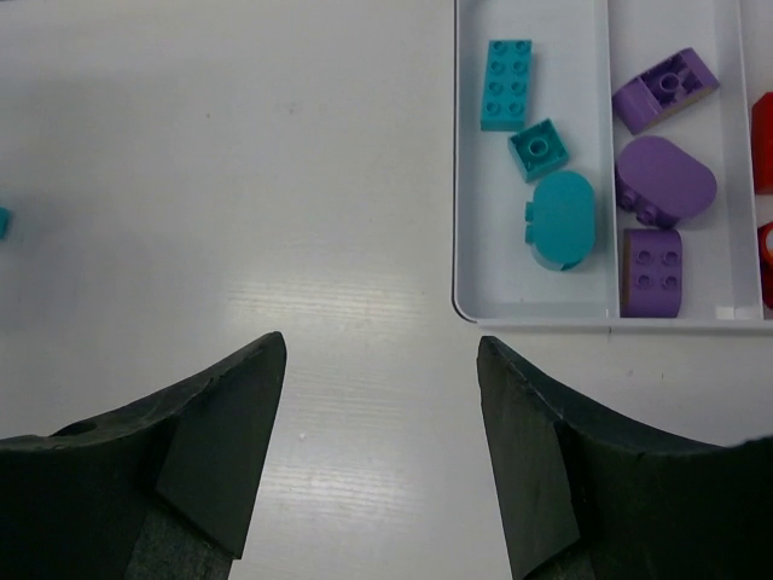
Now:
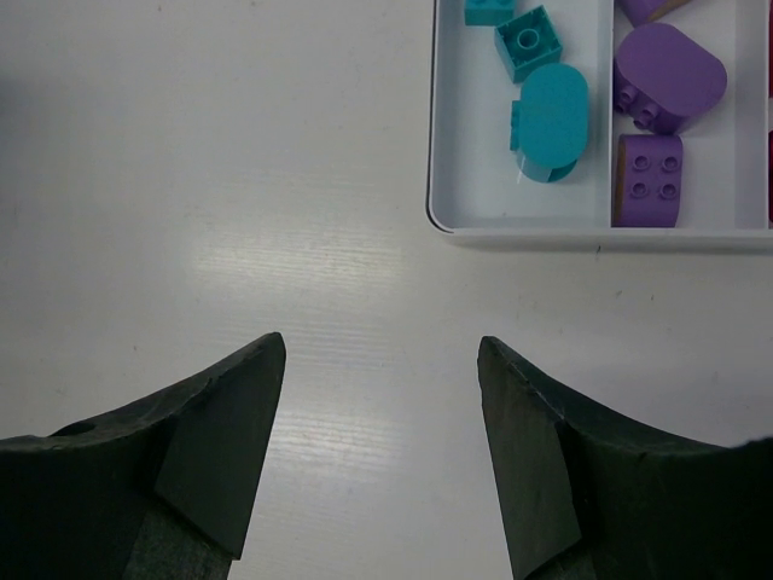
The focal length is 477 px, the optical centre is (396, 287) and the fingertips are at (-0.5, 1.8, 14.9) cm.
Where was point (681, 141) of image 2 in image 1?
[680, 236]
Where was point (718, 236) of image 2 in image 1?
[717, 329]
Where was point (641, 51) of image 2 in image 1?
[639, 159]
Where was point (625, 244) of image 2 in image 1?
[633, 330]
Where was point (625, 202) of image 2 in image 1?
[631, 293]
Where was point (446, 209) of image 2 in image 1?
[468, 296]
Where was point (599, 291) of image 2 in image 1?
[612, 370]
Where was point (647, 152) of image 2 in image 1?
[650, 247]
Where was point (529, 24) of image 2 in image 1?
[538, 134]
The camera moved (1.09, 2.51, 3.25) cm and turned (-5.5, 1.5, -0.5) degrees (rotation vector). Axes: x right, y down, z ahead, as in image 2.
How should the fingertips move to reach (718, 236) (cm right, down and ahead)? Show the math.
Match in image 1: (717, 329)
Lens distortion: small
Corrected for the turn = (717, 329) rotated by (5.5, -1.5, 0.5) degrees = (698, 285)
Shift in y = 285 - 236 = 49 px
Pixels from centre = 285 - 287 = -2 px
Depth = (focal length * move down - pixels from centre * move ahead) / shift = (477 * 2.51 - (-2) * 3.25) / 49 = (1197.27 - (-6.5)) / 49 = 1203.77 / 49 = 24.6 cm
Right of the camera ~ 16.8 cm
Down from the camera ~ -2.7 cm
Offset = (right, down, depth) - fingertips = (16.8, -2.7, 24.6) - (-0.5, 1.8, 14.9) = (17.3, -4.5, 9.7) cm
Between the fingers? no
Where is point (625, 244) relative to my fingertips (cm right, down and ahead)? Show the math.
Match in image 1: (633, 330)
Lens distortion: small
Corrected for the turn = (633, 330) rotated by (5.5, -1.5, 0.5) degrees = (616, 286)
Shift in y = 286 - 244 = 42 px
Pixels from centre = 286 - 287 = -1 px
Depth = (focal length * move down - pixels from centre * move ahead) / shift = (477 * 2.51 - (-1) * 3.25) / 42 = (1197.27 - (-3.25)) / 42 = 1200.52 / 42 = 28.6 cm
Right of the camera = (x - centre x) * depth / focal length = (625 - 396) * 28.6 / 477 = 13.7 cm
Down from the camera = (y - centre y) * depth / focal length = (244 - 287) * 28.6 / 477 = -2.6 cm
Offset = (right, down, depth) - fingertips = (13.7, -2.6, 28.6) - (-0.5, 1.8, 14.9) = (14.2, -4.4, 13.7) cm
Between the fingers? no
